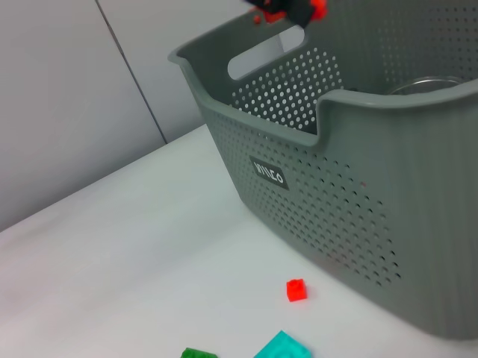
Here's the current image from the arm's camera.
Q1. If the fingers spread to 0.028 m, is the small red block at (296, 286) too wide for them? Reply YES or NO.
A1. NO

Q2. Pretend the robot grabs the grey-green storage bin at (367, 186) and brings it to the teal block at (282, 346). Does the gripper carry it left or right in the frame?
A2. left

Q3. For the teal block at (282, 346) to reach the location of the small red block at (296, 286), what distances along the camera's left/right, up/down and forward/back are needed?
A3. right by 0.016 m, up by 0.035 m and forward by 0.045 m

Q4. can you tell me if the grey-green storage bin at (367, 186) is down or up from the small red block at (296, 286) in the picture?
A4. up

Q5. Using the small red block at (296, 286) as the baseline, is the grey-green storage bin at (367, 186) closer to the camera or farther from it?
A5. closer

